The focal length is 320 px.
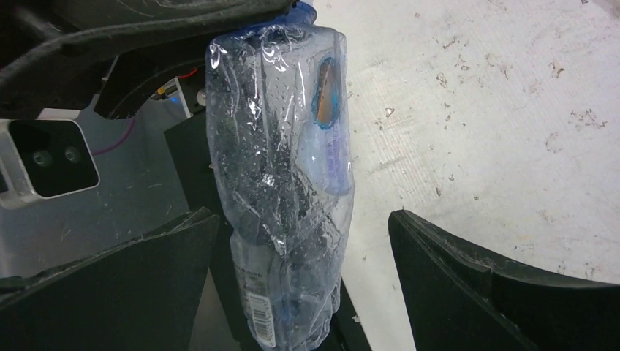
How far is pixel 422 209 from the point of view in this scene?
400 millimetres

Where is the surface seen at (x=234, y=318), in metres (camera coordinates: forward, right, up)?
(0.431, -0.100, -0.196)

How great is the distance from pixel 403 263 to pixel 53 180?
0.576 feet

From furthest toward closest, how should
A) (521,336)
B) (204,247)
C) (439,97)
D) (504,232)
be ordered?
(439,97), (504,232), (204,247), (521,336)

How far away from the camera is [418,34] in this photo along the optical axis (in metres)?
0.431

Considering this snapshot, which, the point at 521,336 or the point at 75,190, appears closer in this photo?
the point at 521,336

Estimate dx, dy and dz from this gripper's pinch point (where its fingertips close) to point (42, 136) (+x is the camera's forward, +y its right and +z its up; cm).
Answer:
(1.3, -13.4, 3.8)

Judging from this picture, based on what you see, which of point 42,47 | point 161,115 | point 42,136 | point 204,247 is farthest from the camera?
point 161,115

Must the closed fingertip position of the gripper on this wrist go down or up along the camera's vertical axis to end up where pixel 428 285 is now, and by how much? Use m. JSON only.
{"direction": "down", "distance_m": 0.018}

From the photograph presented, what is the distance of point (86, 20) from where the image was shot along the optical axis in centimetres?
11.1

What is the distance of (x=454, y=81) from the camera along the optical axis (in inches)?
16.25

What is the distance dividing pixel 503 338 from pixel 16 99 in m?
0.168

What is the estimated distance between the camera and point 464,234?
38.7 cm

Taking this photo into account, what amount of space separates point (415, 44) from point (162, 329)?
44.6 cm

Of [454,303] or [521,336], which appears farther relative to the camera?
[454,303]

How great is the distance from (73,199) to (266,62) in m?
0.557

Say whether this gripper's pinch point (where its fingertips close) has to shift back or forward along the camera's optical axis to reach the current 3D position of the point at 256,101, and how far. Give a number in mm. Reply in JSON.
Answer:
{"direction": "back", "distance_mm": 35}

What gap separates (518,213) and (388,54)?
0.262 meters

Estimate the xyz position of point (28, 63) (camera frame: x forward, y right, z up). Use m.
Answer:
(0.105, -0.093, 0.037)

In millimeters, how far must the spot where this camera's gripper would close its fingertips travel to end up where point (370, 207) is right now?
280

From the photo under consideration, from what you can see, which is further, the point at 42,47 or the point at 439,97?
the point at 439,97

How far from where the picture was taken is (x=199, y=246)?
0.422 ft

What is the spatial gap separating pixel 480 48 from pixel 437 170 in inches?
6.74

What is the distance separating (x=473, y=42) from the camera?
414mm

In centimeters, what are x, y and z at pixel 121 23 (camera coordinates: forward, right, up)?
(11.1, -6.6, 5.4)

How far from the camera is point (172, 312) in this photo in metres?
0.102

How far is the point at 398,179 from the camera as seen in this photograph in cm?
41.2
